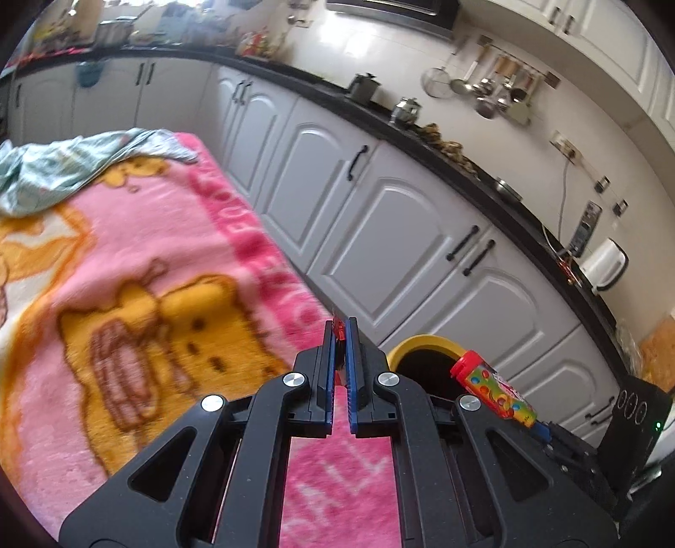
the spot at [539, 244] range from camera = 49 cm
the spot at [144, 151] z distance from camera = 35 cm
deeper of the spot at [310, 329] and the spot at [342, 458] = the spot at [310, 329]
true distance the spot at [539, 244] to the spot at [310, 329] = 58 cm
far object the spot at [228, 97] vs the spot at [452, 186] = the spot at [228, 97]
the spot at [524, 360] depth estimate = 59 cm
